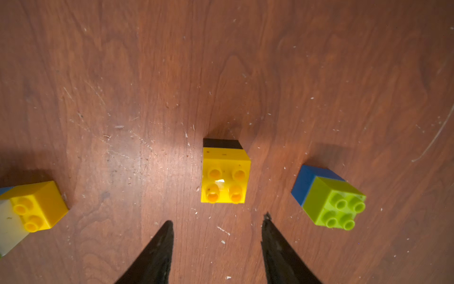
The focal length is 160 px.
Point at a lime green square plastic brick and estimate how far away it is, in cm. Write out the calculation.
Location: (333, 204)
Edges: (325, 226), (345, 181)
Size in the image = √((345 − 325)² + (226 − 181)²) = 49 px
True size ≈ 4.0 cm
Depth = focal length × true size ÷ size in the image = 160 × 4.0 ÷ 49 = 13.1 cm
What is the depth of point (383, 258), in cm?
21.2
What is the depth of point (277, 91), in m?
0.129
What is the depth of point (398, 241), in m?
0.204
